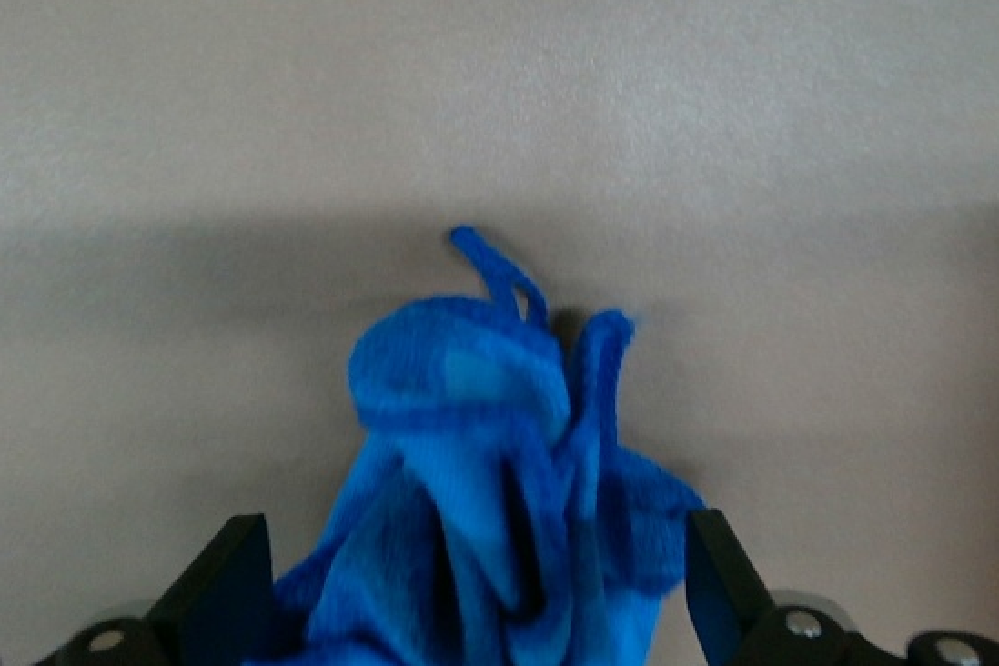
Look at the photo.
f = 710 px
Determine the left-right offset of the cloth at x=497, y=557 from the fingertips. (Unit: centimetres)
0.5 to the right

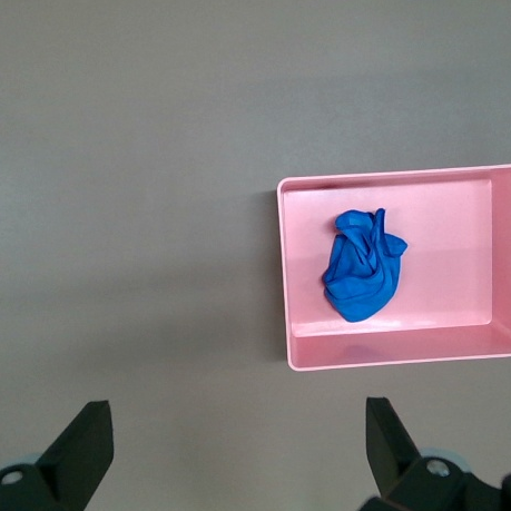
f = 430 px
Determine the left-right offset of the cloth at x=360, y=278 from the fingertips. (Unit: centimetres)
14.1 to the right

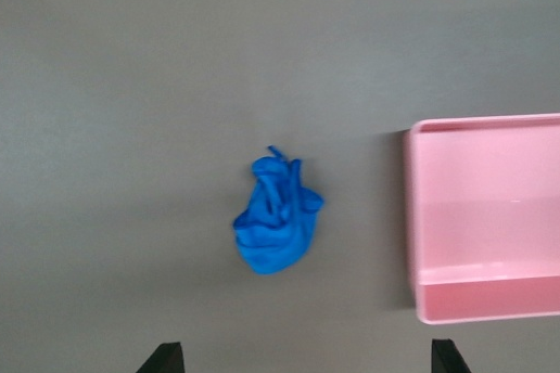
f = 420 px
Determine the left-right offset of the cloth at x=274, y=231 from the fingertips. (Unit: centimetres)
6.5 to the left

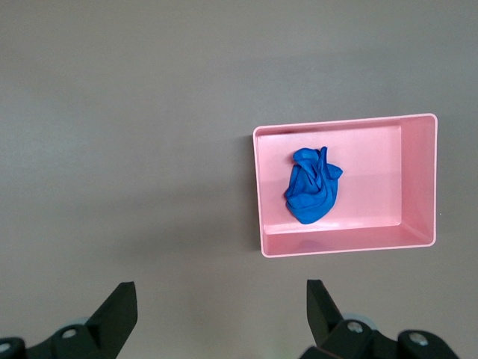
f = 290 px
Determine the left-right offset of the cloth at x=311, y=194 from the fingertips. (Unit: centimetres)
15.5 to the right

